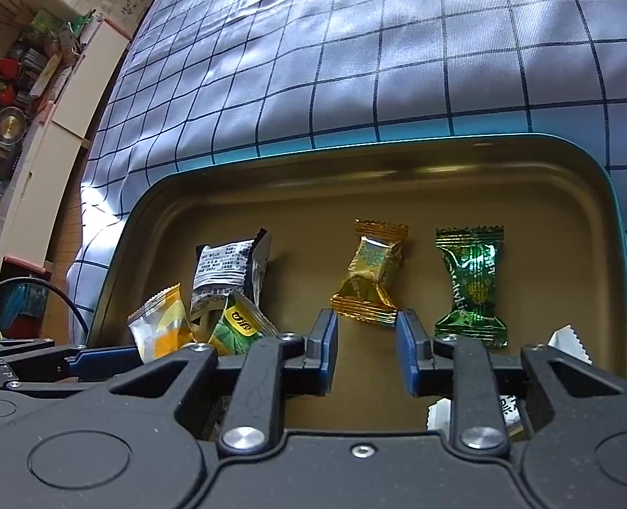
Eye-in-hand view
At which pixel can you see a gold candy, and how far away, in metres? (372, 272), 0.195 m
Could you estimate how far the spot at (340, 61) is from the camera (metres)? Around 0.233 m
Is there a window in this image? No
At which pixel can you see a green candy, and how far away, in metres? (471, 288), 0.172 m
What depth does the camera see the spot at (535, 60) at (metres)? Around 0.166 m
